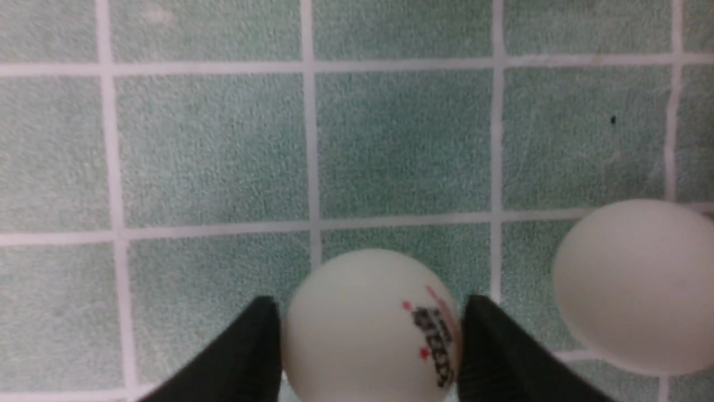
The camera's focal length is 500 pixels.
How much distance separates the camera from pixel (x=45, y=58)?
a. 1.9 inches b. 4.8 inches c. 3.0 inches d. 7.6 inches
b
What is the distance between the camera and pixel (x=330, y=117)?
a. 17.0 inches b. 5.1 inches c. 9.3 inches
b
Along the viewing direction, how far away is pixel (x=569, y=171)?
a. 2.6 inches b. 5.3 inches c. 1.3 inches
b
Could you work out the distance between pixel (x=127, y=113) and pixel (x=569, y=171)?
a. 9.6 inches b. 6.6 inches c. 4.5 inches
c
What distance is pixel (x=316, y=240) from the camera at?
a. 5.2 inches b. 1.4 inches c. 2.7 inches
a
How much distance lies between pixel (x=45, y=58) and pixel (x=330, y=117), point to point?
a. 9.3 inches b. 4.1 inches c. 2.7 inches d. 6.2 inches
c
